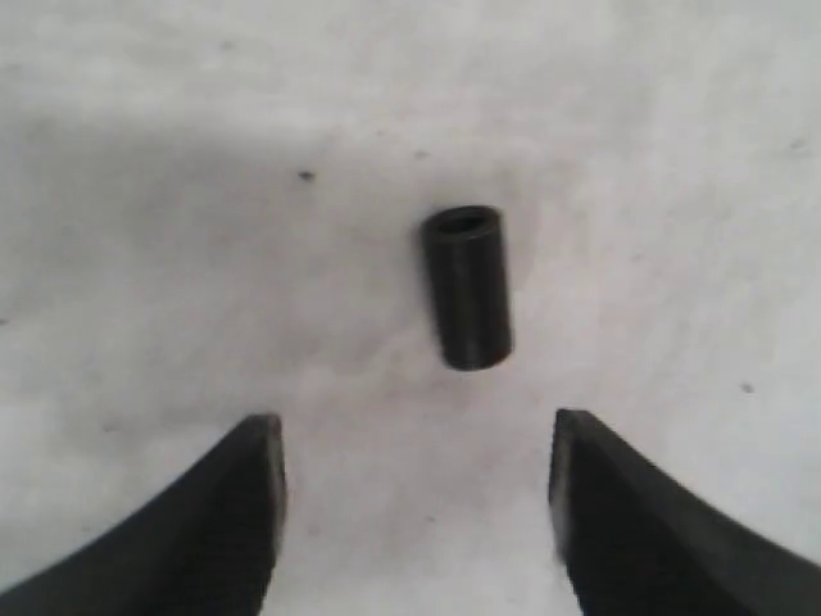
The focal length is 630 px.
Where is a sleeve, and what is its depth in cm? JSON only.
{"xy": [467, 286], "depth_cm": 13.5}
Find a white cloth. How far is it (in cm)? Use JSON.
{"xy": [154, 154], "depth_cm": 10.5}
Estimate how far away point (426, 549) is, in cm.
16.5
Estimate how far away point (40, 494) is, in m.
0.11
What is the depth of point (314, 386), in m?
0.13
